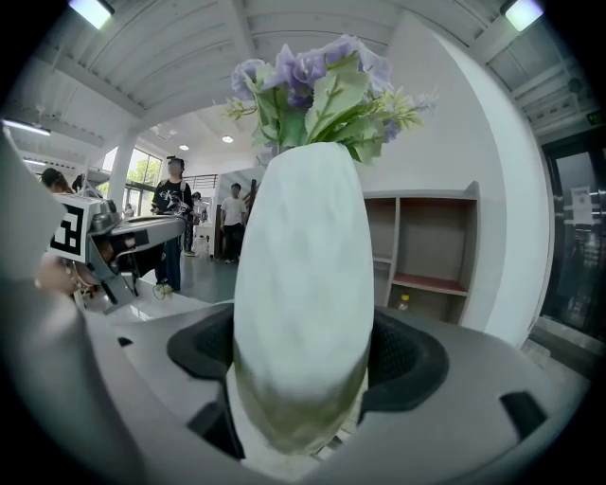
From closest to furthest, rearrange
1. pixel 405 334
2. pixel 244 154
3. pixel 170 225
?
pixel 405 334, pixel 170 225, pixel 244 154

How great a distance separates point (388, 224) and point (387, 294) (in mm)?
277

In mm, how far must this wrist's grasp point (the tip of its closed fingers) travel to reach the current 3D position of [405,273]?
566

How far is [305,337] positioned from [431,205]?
23.39 inches

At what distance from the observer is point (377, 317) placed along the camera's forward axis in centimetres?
6.6

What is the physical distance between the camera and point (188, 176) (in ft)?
16.54

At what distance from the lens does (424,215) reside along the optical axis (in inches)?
17.15

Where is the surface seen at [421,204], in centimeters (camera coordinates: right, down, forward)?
(42.0, -12.4, 41.4)

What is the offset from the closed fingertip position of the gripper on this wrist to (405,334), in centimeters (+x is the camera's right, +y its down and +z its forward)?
(5.1, -1.2, -6.0)

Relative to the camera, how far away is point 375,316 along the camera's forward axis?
2.64 inches

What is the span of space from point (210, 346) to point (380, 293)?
667 mm

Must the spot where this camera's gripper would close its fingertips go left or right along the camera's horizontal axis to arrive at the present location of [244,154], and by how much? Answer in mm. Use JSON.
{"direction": "left", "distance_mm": 2195}

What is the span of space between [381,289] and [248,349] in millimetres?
643

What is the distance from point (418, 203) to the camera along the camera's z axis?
415 mm

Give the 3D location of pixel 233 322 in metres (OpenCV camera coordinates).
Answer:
(-0.038, 0.046, 0.067)

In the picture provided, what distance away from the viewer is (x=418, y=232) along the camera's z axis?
45.7cm

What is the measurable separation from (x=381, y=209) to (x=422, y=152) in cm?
45.1

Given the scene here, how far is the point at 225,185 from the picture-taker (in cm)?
341.2

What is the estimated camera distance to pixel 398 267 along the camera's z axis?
1.647 feet

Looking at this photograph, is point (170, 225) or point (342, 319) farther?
point (170, 225)

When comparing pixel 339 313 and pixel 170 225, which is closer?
pixel 339 313

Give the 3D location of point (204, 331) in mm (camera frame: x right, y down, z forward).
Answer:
(-42, 39, 47)

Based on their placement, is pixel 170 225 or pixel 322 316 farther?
pixel 170 225

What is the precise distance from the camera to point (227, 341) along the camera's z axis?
64 mm

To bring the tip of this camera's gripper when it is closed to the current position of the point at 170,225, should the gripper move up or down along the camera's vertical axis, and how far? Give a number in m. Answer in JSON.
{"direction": "up", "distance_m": 0.069}

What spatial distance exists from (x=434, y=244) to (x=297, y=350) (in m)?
0.61

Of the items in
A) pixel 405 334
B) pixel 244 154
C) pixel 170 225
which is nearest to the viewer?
pixel 405 334
